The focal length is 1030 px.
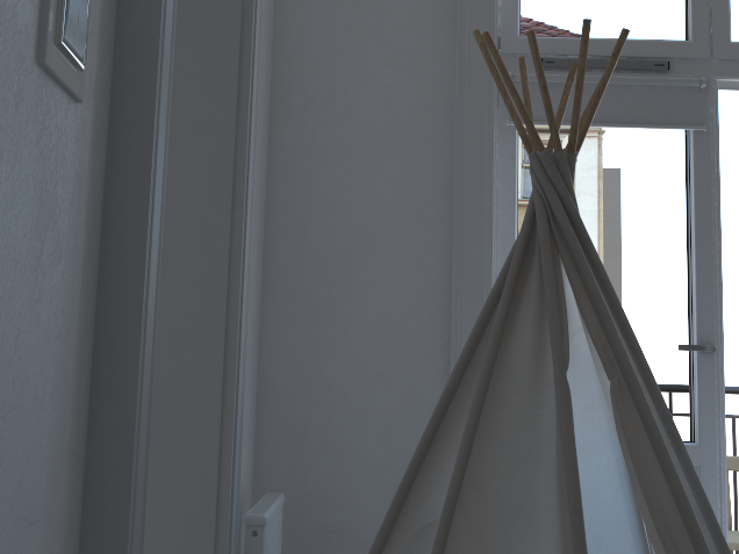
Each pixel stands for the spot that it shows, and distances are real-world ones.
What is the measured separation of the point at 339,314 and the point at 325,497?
0.48m

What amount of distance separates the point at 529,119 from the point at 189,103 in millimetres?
688

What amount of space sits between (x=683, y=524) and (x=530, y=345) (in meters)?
0.42

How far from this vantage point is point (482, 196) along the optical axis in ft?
9.06

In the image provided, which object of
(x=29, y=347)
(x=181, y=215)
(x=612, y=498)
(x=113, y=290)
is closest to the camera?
(x=29, y=347)

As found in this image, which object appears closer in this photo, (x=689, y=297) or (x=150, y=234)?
(x=150, y=234)

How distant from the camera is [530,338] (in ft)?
6.64

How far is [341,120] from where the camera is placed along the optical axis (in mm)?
2820

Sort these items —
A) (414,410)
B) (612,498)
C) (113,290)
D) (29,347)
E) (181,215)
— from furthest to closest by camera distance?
(414,410) > (612,498) > (181,215) > (113,290) > (29,347)

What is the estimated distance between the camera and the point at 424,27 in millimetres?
2850

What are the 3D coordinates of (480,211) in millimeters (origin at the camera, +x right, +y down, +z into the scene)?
(297, -174, 2756)

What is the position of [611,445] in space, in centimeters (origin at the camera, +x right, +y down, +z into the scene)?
(52, 36, 222)

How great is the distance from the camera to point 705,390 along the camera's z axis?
9.38 ft

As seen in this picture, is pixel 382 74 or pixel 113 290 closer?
pixel 113 290

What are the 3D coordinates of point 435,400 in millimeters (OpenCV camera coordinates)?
(173, 324, 2735)

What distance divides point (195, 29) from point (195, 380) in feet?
2.24

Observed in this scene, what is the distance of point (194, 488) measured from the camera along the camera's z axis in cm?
190

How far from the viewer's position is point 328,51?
2.84 meters

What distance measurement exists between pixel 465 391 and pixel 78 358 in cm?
119

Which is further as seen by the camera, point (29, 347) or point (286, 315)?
point (286, 315)

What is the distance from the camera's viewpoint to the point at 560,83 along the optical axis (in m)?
2.94

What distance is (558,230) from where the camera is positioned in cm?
208

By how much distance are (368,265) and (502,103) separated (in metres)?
0.63
